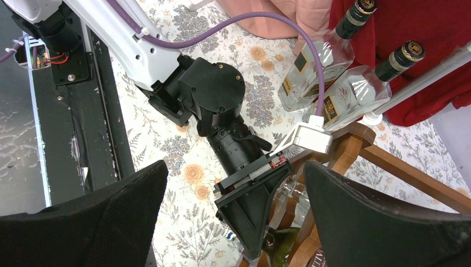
Find the left/right offset of the dark label at x=300, y=62 relative to the tips of the gripper. Measure in cm. A rough figure will do. Positive means left.
-11
How far is it, along the gripper's heading, from the fingertips to the wine bottle at x=359, y=92? Measure in cm. A rough figure will do.
21
Sideways, where's the wine bottle at x=359, y=92 compared to the fingertips? Measure in cm. A rough figure will do. Count left as positive.
-19
What forward distance along the gripper's axis separates the fingertips from the dark label at x=300, y=62? Measure in cm. A rough figure will do.
29
